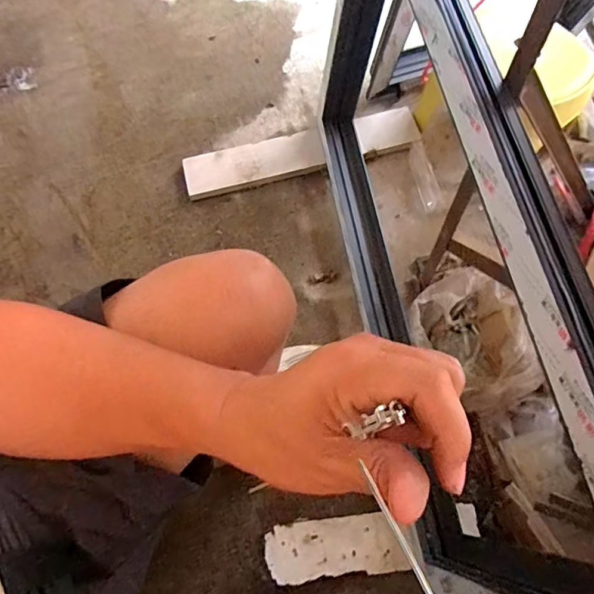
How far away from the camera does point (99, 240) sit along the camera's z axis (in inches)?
40.38

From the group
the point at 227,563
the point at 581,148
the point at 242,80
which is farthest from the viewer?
the point at 242,80

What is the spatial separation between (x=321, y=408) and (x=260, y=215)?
824 millimetres

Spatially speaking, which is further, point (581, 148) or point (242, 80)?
point (242, 80)

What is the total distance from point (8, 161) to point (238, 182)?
558 mm

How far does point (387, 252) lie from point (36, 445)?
752 mm

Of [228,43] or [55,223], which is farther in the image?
[228,43]

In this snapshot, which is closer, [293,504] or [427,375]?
[427,375]

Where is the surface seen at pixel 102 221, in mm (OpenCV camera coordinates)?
(-418, -165, 1037)

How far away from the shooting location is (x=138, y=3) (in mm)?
1254

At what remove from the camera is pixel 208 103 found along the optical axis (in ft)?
3.773

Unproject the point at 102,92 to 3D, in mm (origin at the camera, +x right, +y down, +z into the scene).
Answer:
(-474, -504, 1164)

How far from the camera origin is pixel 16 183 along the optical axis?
1108mm

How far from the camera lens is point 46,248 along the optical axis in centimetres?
103.9

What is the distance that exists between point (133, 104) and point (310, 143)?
449 mm

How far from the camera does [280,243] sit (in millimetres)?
1006

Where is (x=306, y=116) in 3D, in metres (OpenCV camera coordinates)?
(0.024, -0.435, 1.113)

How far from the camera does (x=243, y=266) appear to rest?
1.382 feet

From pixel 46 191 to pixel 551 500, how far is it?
112.8cm

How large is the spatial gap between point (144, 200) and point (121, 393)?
0.822 m

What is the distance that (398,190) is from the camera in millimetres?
1020

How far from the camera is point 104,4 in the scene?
1.261 m

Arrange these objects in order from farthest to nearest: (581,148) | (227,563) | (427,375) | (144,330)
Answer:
(581,148) → (227,563) → (144,330) → (427,375)
